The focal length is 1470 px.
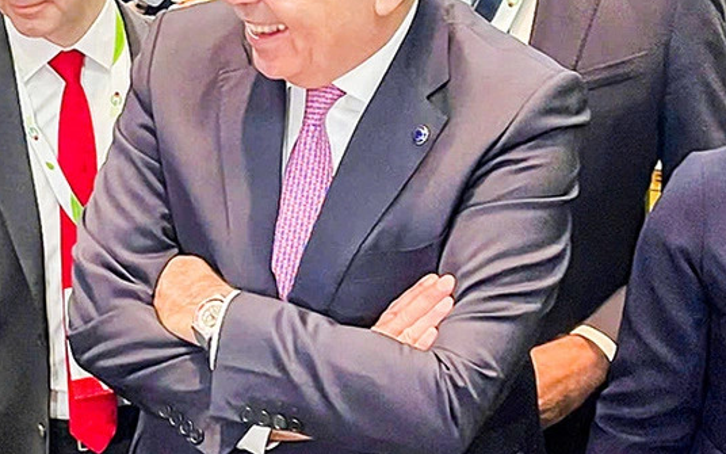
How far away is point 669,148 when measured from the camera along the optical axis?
2.42 m

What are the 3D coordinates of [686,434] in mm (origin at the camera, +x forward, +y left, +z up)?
(2060, -438, -282)

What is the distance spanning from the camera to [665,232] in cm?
199

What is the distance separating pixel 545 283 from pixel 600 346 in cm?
49

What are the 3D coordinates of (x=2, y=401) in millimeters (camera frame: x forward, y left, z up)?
(2178, 542, -263)

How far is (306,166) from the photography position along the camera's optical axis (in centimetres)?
190

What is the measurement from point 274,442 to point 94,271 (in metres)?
0.32

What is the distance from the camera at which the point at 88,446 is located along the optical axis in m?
2.23

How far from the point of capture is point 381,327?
5.94ft

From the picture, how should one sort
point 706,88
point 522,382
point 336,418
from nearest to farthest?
point 336,418 < point 522,382 < point 706,88

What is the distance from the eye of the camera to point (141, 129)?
1965 mm

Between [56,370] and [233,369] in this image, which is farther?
[56,370]

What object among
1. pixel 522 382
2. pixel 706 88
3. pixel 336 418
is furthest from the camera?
pixel 706 88

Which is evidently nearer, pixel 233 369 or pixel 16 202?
pixel 233 369

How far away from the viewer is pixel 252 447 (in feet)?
6.04

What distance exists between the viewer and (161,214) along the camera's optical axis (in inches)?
76.1

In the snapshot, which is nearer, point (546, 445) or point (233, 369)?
point (233, 369)

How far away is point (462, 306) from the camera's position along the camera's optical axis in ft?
5.92

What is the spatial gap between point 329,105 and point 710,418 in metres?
0.67

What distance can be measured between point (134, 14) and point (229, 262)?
719 millimetres

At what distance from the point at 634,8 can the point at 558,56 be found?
158mm

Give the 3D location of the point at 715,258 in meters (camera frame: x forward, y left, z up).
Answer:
(1.94, -0.45, -0.04)

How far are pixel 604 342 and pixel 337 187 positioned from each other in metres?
0.68
